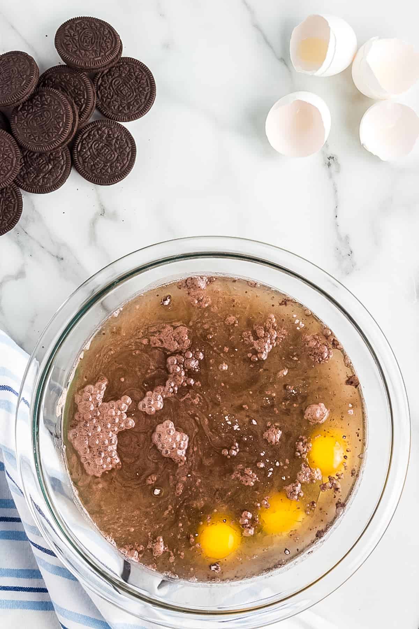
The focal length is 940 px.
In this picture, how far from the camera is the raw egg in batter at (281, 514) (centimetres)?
Somewhere near 65 centimetres.
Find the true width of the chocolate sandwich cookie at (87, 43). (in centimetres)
Approximately 5 centimetres.
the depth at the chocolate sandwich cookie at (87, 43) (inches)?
26 inches, roughly.
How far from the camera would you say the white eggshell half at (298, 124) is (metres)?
About 0.67 metres.
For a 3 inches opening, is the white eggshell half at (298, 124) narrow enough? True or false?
true
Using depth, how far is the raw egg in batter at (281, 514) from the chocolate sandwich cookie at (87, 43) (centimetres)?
That's roughly 35 centimetres.
